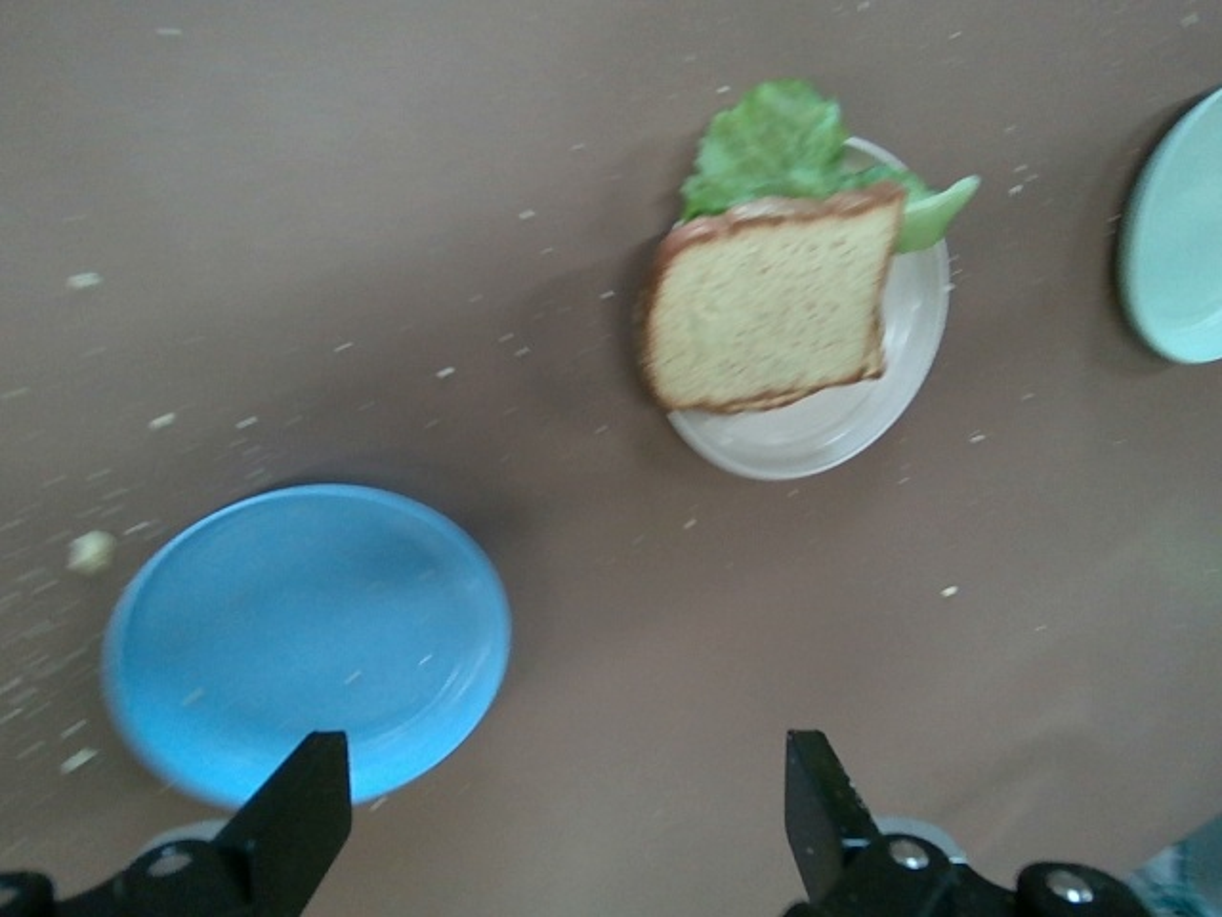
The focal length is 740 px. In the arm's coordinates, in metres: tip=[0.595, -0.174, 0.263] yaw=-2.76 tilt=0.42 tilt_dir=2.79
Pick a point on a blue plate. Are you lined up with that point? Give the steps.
Blue plate: pixel (304, 639)
Where the gripper would land: (440, 416)
Gap right in the picture ~ -0.087 m
Gap up in the picture ~ -0.116 m
Picture right, in the arm's axes = (cos(yaw), sin(yaw)) = (cos(-2.76), sin(-2.76)) = (-0.928, -0.372)
Picture up, in the arm's axes = (-sin(yaw), cos(yaw)) = (0.372, -0.928)
Move = gap right * picture right + gap up * picture up = -0.087 * (-0.928, -0.372) + (-0.116) * (0.372, -0.928) = (0.038, 0.140) m
New position = tip + move = (0.595, -0.174) + (0.038, 0.140) = (0.633, -0.034) m
Distance to move = sqrt(0.038**2 + 0.140**2) = 0.145 m
Lined up (within 0.02 m)? 0.145 >= 0.02, so no
